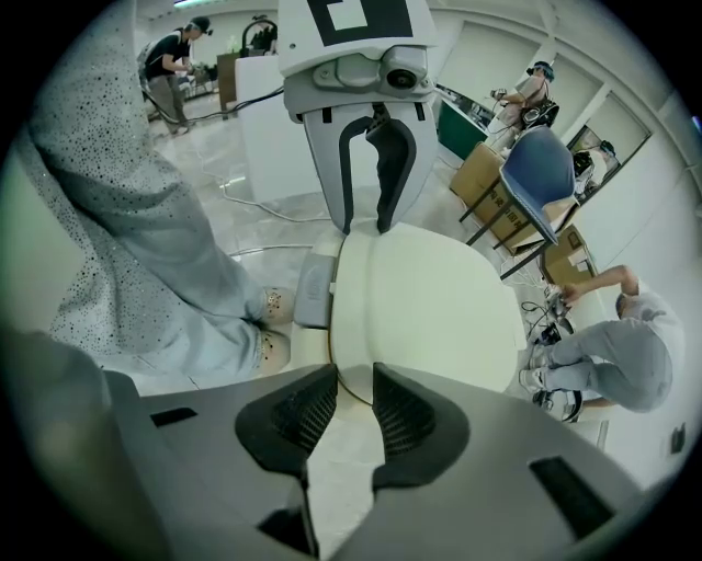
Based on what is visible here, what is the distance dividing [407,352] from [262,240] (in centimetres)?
66.4

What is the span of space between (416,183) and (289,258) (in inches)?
21.85

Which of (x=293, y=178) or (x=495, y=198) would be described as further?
(x=495, y=198)

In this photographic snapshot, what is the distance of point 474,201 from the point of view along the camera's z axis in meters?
1.11

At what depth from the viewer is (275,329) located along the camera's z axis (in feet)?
1.57

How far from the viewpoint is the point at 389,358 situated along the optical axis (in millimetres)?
122

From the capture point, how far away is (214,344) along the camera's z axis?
0.891ft

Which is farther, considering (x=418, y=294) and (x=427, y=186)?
(x=427, y=186)

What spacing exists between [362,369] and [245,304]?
401 mm

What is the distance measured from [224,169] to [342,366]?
122.9 centimetres

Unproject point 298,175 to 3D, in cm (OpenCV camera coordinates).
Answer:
(-25.6, -49.0, 65.2)

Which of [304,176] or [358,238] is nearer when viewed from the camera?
[358,238]

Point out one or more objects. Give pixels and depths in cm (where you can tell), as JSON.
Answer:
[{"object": "blue chair", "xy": [543, 176]}, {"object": "lid", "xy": [429, 307], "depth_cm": 14.5}]

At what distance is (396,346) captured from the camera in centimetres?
12.7

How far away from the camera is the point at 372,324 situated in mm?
129

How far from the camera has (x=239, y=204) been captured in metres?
0.64

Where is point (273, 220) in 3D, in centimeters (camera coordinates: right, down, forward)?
(-34.9, -27.1, 64.4)

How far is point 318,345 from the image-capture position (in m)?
0.12
